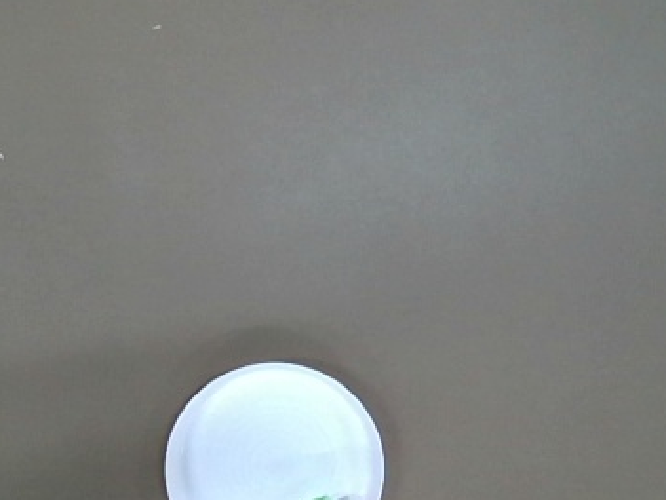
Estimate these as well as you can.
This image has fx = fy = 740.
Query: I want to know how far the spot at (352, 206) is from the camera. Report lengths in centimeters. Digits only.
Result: 62.4
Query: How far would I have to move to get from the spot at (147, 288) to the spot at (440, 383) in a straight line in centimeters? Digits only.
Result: 26.3
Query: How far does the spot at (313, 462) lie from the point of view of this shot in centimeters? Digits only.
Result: 62.3
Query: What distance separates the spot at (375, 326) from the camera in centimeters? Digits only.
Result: 62.8
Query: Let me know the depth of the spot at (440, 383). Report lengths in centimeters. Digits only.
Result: 63.3
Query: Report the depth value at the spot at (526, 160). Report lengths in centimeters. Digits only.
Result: 63.2
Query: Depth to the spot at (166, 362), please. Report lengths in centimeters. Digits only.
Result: 61.9
